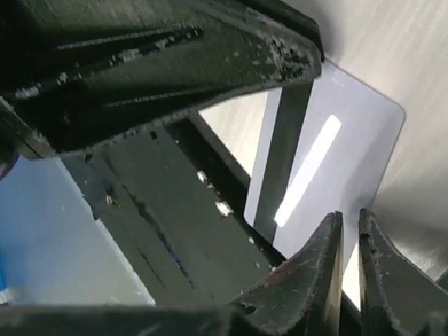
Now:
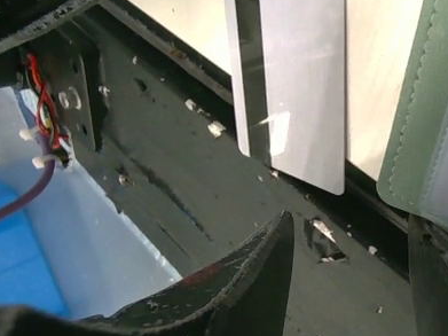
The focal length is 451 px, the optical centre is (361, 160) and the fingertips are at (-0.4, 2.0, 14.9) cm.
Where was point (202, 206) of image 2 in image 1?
[190, 256]
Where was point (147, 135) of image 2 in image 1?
[146, 174]
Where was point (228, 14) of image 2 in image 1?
[264, 129]
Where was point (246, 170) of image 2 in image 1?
[245, 252]
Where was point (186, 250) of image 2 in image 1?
[163, 282]
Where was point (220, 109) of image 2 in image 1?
[232, 190]
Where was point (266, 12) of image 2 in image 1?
[305, 138]
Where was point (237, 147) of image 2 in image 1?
[241, 230]
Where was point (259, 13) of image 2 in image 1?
[298, 137]
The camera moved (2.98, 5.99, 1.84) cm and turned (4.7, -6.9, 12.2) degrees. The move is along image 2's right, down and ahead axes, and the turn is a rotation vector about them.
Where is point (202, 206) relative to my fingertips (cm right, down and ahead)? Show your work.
Same point in image 1: (190, 256)
Lens distortion: small
Corrected for the turn = (190, 256) rotated by (-4.7, 6.9, -12.2) degrees = (273, 319)
Disparity in y = 319 - 206 = 113 px
Pixels from centre = 319 - 160 = 159 px
Depth = (focal length * move down - pixels from centre * move ahead) / disparity = (451 * 5.99 - 159 * 1.84) / 113 = (2701.49 - 292.56) / 113 = 2408.93 / 113 = 21.3 cm
Right of the camera = (x - centre x) * depth / focal length = (202 - 361) * 21.3 / 451 = -7.5 cm
Down from the camera = (y - centre y) * depth / focal length = (206 - 160) * 21.3 / 451 = 2.2 cm
From the fingertips = (right, down, depth) - fingertips = (-7.5, 2.2, 21.3) - (-0.4, 2.0, 14.9) = (-7.1, 0.2, 6.4) cm
Between the fingers? no
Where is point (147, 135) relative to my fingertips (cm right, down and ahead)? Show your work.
Same point in image 1: (146, 174)
Lens distortion: small
Corrected for the turn = (146, 174) rotated by (-4.7, 6.9, -12.2) degrees = (218, 247)
Disparity in y = 247 - 135 = 112 px
Pixels from centre = 247 - 160 = 87 px
Depth = (focal length * move down - pixels from centre * move ahead) / disparity = (451 * 5.99 - 87 * 1.84) / 112 = (2701.49 - 160.08) / 112 = 2541.41 / 112 = 22.7 cm
Right of the camera = (x - centre x) * depth / focal length = (147 - 361) * 22.7 / 451 = -10.8 cm
Down from the camera = (y - centre y) * depth / focal length = (135 - 160) * 22.7 / 451 = -1.3 cm
From the fingertips = (right, down, depth) - fingertips = (-10.8, -1.3, 22.7) - (-0.4, 2.0, 14.9) = (-10.4, -3.3, 7.8) cm
Between the fingers? no
